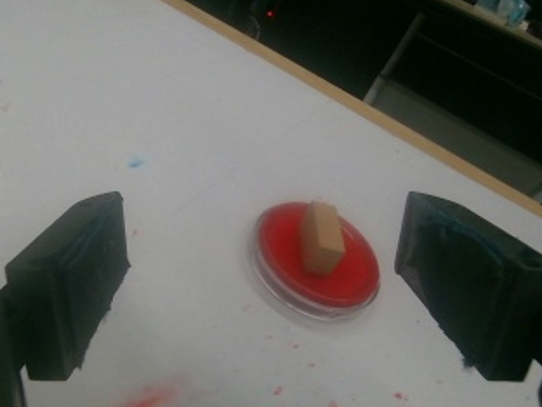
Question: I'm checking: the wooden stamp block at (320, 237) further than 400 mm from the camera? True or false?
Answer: False.

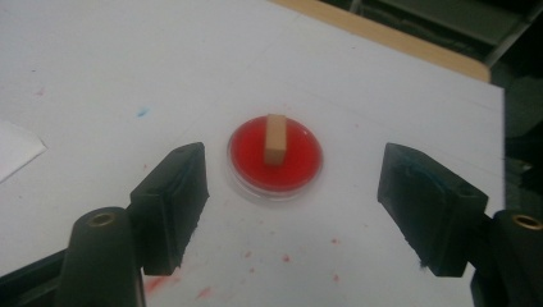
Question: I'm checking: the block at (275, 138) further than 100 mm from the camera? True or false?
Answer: True.

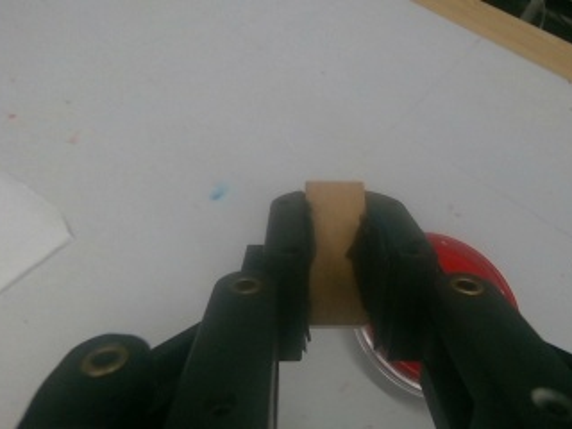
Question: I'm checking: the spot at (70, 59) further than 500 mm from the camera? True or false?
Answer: False.

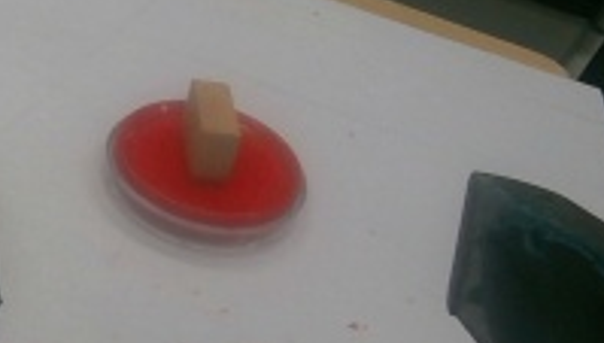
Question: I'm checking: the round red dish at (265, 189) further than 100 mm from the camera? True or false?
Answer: True.

